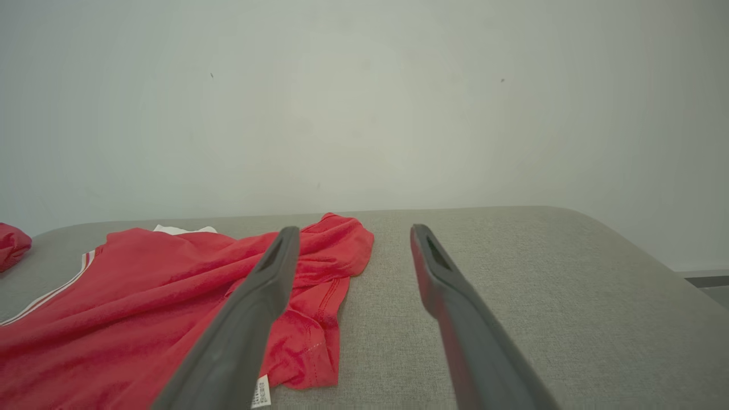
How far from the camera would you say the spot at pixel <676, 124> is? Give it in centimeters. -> Roughly 53.6 cm.
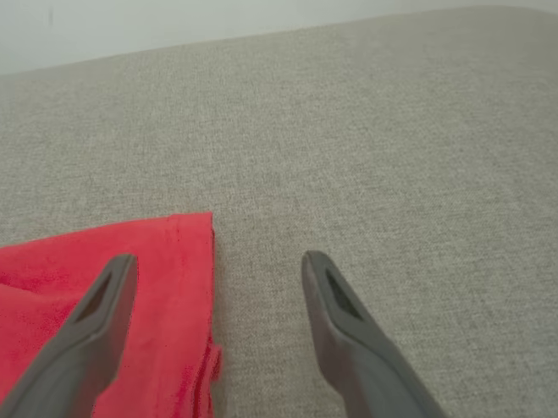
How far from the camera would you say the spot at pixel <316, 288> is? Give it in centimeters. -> Roughly 9.6 cm.
